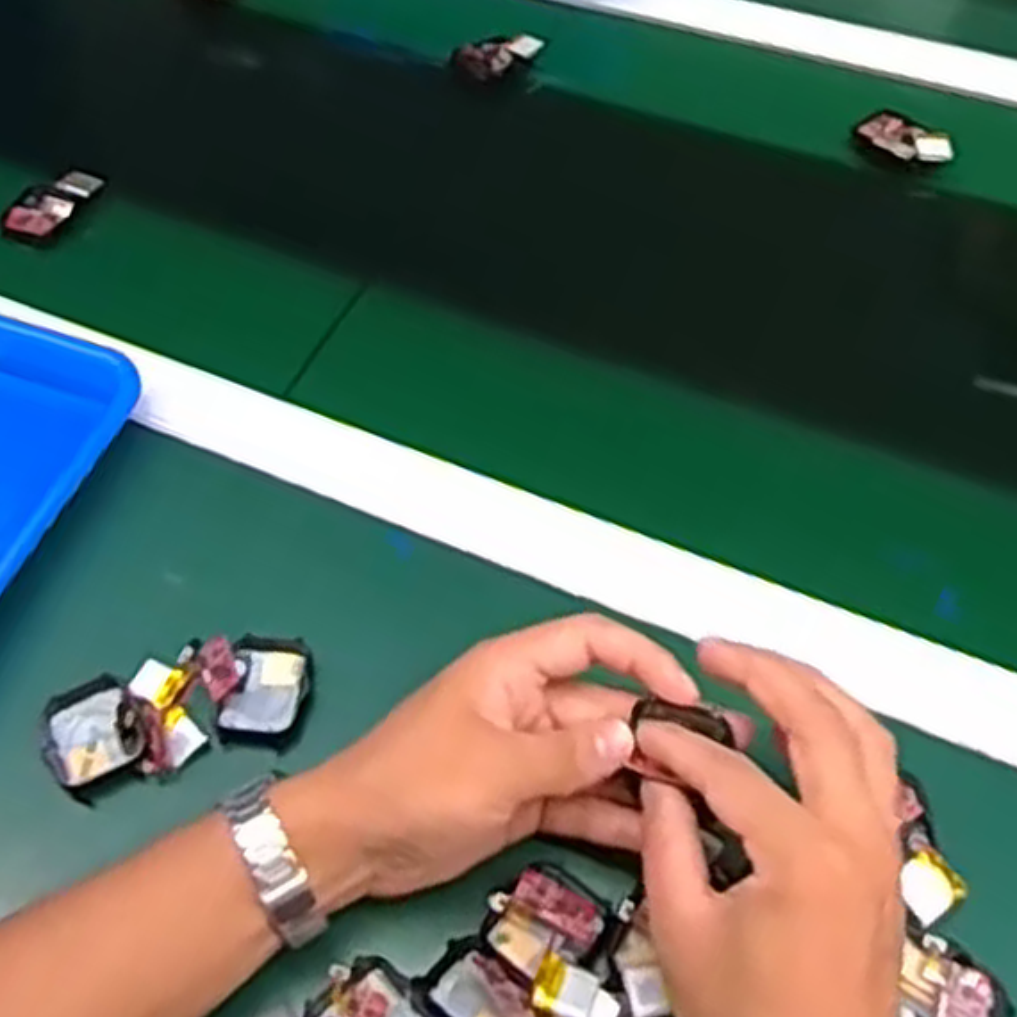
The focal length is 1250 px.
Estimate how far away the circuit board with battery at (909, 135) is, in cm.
74.4
